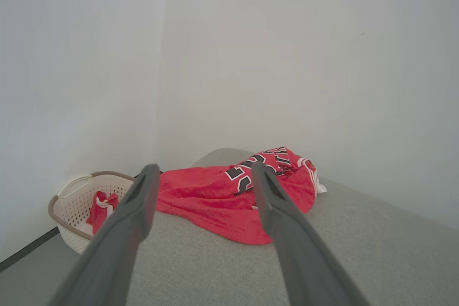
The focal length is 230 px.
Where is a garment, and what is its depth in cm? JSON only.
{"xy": [205, 193], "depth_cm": 38.4}
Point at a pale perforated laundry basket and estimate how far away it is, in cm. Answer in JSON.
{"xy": [71, 204], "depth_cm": 68.8}
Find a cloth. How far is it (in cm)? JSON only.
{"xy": [106, 202], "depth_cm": 74.5}
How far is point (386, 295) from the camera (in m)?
0.294
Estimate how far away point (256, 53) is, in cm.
68.1
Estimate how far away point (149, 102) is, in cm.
88.4
